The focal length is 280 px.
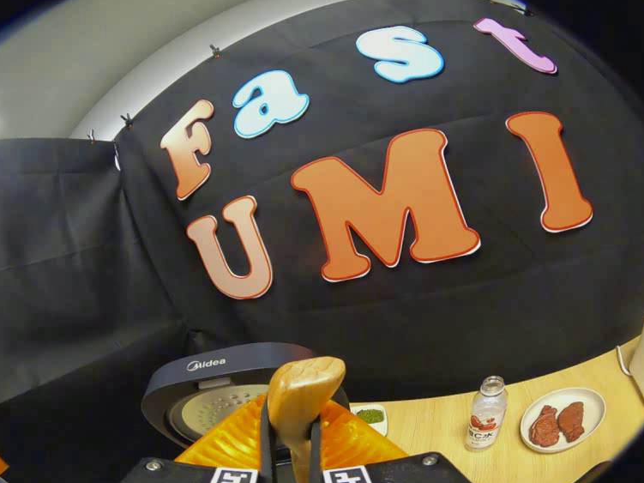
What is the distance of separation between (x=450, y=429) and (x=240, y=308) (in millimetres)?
690

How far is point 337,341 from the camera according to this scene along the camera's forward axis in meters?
0.660

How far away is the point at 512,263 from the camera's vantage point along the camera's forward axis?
19.61 inches

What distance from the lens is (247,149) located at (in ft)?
2.253

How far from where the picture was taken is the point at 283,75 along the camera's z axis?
0.627 m

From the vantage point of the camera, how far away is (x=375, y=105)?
55.8 cm

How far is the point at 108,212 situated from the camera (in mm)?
805

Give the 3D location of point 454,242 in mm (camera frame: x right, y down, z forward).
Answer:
(284, -5, 539)

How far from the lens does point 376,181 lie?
57.8 cm

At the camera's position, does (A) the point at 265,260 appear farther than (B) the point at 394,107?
Yes

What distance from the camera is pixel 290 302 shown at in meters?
0.699

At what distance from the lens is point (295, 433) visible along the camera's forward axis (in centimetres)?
9.1

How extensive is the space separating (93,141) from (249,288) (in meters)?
1.043

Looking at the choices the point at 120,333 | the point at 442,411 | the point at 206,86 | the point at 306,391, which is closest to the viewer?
the point at 306,391

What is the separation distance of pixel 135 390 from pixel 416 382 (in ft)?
2.745

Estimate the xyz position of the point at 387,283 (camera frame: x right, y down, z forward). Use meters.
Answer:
(0.148, 0.104, 0.599)

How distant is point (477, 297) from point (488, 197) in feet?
0.801

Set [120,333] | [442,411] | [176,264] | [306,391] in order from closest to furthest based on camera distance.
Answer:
[306,391]
[442,411]
[120,333]
[176,264]

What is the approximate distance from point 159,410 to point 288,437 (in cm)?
18.5

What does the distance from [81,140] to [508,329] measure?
1662 millimetres

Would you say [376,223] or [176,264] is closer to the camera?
[376,223]

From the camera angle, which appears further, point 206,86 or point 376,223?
point 206,86

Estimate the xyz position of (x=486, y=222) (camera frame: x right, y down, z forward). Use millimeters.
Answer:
(353, -55, 511)
